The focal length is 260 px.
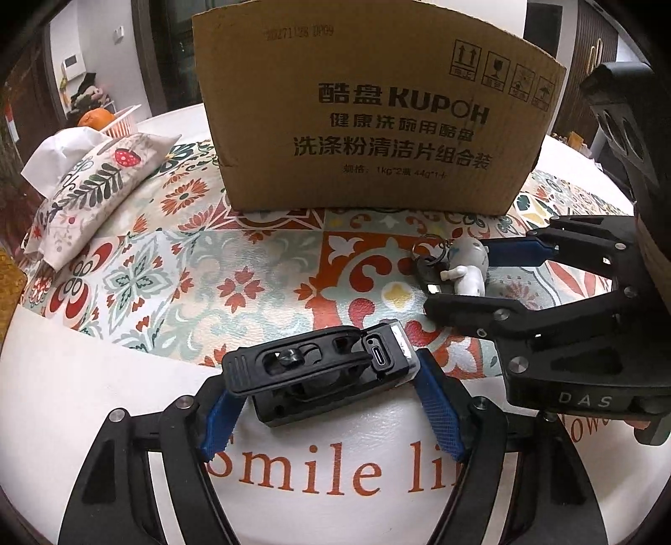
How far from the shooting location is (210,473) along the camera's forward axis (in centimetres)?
8.6

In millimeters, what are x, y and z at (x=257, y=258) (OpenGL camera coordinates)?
(-47, 17, -157)

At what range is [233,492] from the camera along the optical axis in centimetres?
8.2

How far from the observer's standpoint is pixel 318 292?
0.470 ft

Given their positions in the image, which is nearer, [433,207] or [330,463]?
[330,463]

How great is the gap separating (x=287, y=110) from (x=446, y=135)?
0.317 feet

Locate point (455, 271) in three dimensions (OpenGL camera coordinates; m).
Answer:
(0.066, 0.007, -0.127)

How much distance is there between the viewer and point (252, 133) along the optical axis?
0.129 metres

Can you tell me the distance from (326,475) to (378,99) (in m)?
0.188

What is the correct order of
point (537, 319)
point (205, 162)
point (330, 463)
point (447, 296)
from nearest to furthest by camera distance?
1. point (537, 319)
2. point (330, 463)
3. point (447, 296)
4. point (205, 162)

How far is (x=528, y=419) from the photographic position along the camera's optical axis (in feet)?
0.205

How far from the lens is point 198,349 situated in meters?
0.122

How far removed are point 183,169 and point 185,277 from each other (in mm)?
172

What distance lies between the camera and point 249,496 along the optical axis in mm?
81

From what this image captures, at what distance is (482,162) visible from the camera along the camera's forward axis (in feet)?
0.465

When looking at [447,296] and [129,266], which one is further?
[129,266]

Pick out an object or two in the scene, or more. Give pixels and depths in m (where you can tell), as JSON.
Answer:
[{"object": "floral tissue pouch", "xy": [92, 189]}, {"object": "tall brown cardboard box", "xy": [376, 116], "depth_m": 0.123}, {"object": "orange", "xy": [96, 120]}, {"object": "black clip light", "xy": [322, 372], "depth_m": 0.080}]

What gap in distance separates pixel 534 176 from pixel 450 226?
23.3 cm
